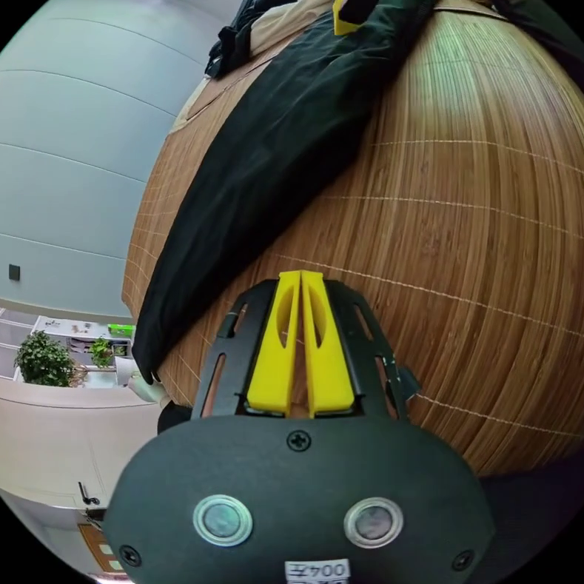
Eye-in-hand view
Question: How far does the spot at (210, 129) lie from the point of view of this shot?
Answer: approximately 0.454 metres

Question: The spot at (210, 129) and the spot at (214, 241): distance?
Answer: approximately 0.461 metres

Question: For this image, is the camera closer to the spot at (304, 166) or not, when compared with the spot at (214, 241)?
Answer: yes

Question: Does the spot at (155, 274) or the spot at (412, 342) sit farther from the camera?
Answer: the spot at (155, 274)

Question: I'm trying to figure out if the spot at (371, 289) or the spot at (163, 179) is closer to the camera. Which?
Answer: the spot at (371, 289)

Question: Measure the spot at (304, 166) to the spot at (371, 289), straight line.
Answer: approximately 0.129 metres

